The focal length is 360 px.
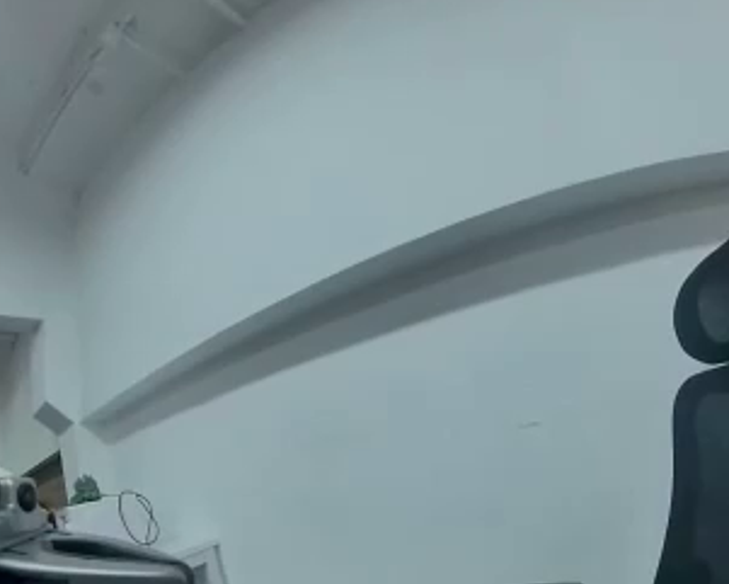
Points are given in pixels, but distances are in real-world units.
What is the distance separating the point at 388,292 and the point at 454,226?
0.938 ft

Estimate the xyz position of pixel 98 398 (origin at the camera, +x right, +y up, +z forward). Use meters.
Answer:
(-1.328, -0.430, 1.605)

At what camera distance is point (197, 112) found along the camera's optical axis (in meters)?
1.68

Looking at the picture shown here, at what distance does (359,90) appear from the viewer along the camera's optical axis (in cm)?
115.3

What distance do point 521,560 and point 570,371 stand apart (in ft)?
1.60

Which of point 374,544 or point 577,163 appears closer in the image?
point 577,163

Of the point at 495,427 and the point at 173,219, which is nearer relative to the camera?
the point at 495,427

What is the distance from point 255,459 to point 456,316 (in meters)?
0.82

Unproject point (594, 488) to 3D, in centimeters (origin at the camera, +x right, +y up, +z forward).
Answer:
(52.5, -42.3, 64.2)

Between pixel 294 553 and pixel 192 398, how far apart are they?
74.0 centimetres

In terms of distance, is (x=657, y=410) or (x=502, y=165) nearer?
(x=657, y=410)

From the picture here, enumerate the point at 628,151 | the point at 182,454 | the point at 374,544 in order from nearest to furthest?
the point at 628,151
the point at 374,544
the point at 182,454

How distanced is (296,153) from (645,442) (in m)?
1.27

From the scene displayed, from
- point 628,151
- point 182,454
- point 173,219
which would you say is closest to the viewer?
point 628,151

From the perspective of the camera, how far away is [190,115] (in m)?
1.71

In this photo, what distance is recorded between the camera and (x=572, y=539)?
2.048 ft

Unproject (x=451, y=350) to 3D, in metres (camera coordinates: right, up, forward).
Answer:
(0.223, -0.144, 0.920)

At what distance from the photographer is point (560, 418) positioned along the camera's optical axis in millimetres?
735

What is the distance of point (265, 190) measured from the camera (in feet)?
4.06

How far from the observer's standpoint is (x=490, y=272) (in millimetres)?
932

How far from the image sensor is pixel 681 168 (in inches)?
26.18

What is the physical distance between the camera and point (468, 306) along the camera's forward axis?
933mm

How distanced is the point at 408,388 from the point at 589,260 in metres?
0.57
